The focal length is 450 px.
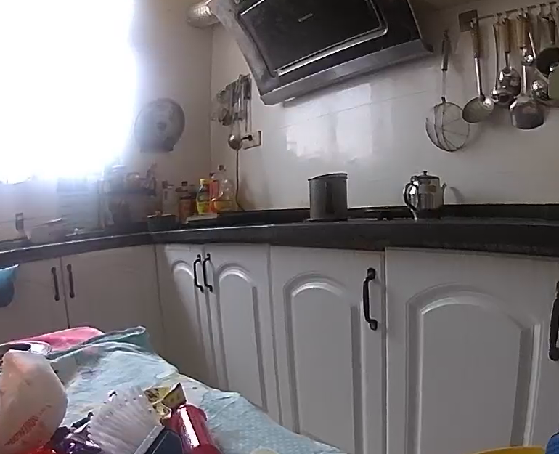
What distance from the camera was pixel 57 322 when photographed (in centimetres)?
157.3

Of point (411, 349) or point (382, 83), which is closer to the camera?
point (411, 349)

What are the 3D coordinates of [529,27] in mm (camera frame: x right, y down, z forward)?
(690, -632, 1079)

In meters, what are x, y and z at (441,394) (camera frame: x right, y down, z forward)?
(0.301, 0.313, 0.757)

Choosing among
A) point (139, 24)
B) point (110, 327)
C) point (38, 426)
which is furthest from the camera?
point (139, 24)

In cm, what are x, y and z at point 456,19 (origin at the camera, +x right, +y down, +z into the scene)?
(54.2, -71.7, 129.4)

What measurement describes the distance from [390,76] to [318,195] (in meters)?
0.523

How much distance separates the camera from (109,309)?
171.7 cm

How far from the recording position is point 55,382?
320mm

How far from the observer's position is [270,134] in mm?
2138

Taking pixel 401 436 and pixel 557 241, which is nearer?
pixel 557 241

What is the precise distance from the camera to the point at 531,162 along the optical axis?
1.124 metres

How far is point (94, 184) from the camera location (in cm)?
220.4

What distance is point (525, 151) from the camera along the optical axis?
113.8 centimetres

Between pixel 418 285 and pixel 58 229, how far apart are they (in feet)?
5.851

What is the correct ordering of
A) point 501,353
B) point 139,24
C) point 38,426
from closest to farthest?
point 38,426
point 501,353
point 139,24

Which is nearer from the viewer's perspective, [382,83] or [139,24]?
[382,83]

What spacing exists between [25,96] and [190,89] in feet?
3.190

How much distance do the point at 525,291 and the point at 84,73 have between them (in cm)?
237.4

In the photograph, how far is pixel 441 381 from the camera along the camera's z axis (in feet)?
2.491

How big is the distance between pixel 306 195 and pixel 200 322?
2.358 ft

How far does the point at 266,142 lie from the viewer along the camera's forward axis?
2166 mm

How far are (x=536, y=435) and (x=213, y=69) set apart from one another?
2550mm
